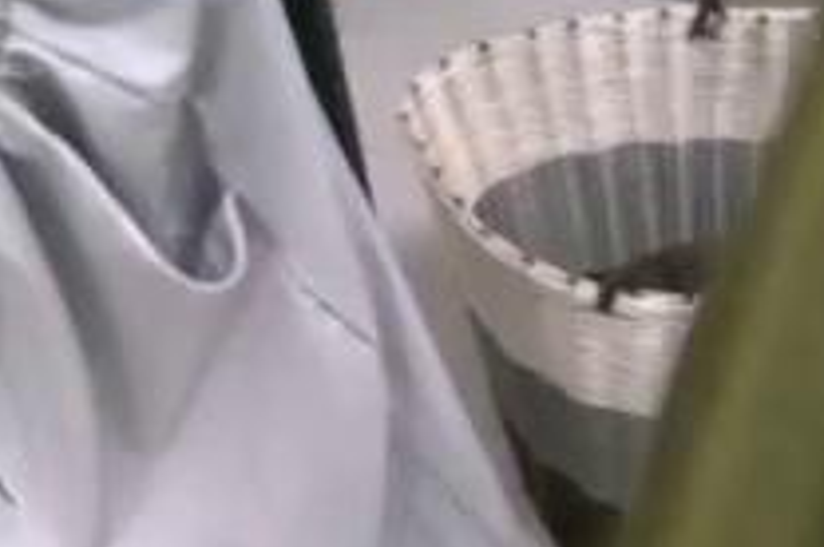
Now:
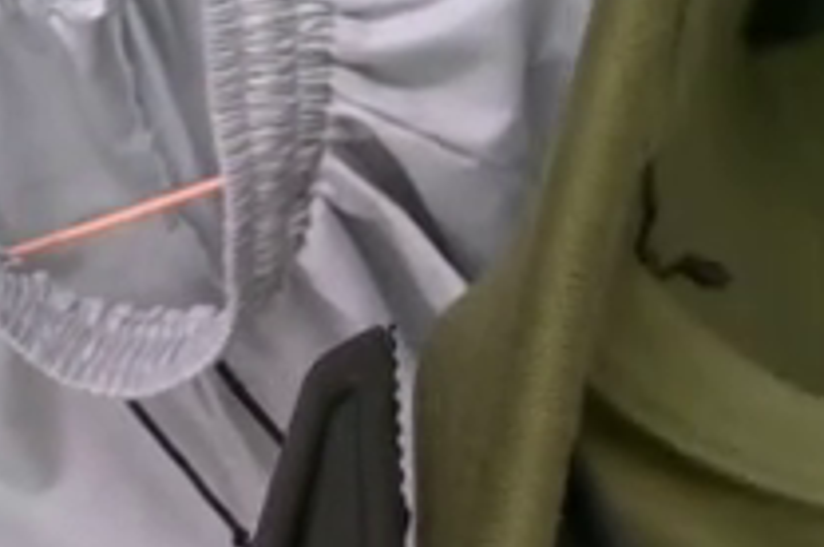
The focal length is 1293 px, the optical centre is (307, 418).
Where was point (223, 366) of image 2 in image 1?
out of view
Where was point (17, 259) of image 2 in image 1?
out of view
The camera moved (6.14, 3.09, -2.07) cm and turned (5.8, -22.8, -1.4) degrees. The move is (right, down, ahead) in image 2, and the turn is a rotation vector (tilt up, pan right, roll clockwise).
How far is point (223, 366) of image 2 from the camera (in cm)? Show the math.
Same point in image 1: out of view, so can't triangulate
Depth: about 48.7 cm
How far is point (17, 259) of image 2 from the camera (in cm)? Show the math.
Same point in image 1: out of view, so can't triangulate
Depth: about 50.4 cm
